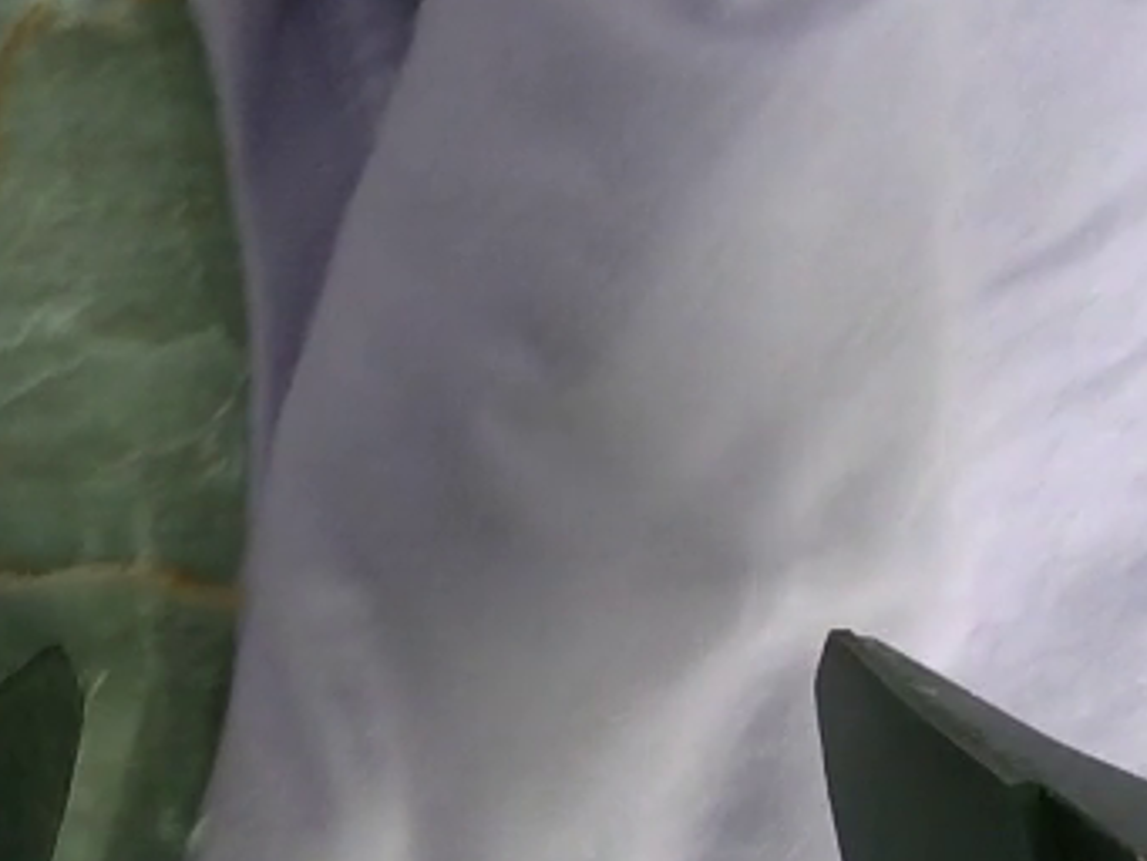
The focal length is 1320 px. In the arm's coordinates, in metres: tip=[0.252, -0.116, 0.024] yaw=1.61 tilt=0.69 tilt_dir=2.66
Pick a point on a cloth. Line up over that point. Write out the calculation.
Cloth: pixel (879, 169)
Where the gripper would land: (378, 616)
Offset right in the picture ≈ 0.069 m
Offset up in the picture ≈ 0.053 m
Picture right, in the arm's axes = (cos(yaw), sin(yaw)) = (cos(1.61), sin(1.61)) = (-0.039, 0.999)
Picture up, in the arm's axes = (-sin(yaw), cos(yaw)) = (-0.999, -0.039)
Move = offset right × picture right + offset up × picture up = 0.069 × (-0.039, 0.999) + 0.053 × (-0.999, -0.039) = (-0.056, 0.067) m
Goal = tip + move = (0.252, -0.116) + (-0.056, 0.067) = (0.196, -0.049) m
Length of the move = √((-0.056)² + 0.067²) = 0.087 m
Lined up to begin with (within 0.02 m)? 0.087 ≥ 0.02, so no
